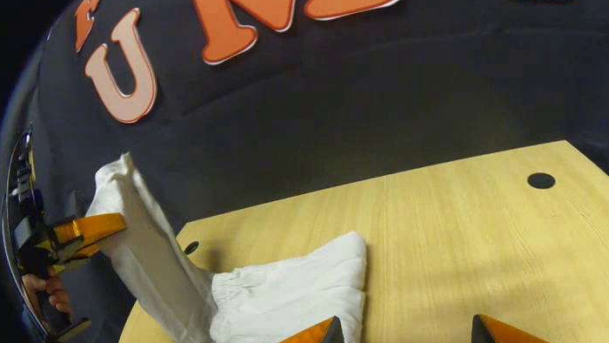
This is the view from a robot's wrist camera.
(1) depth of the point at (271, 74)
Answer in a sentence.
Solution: The camera sees the point at (271, 74) at a depth of 50.6 centimeters.
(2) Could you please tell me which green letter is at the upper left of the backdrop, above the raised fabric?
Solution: It's a U, but orange, not green.
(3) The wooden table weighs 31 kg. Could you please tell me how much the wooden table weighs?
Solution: 31 kg
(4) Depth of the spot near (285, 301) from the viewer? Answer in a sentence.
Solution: From the lens, the spot near (285, 301) is about 37.7 centimeters away.
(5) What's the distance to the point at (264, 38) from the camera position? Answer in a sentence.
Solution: In camera coordinates, the point at (264, 38) has a depth of 45.9 centimeters.
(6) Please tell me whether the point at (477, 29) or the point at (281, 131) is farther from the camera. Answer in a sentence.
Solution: Of the two, the point at (477, 29) and the point at (281, 131), the farther is the point at (281, 131).
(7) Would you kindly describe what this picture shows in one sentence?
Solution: A gripper with orange fingers at the left lifts part of a white piece of fabric lying on a light wooden table, in front of a dark backdrop with large orange letters.
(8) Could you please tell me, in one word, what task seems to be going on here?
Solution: Folding
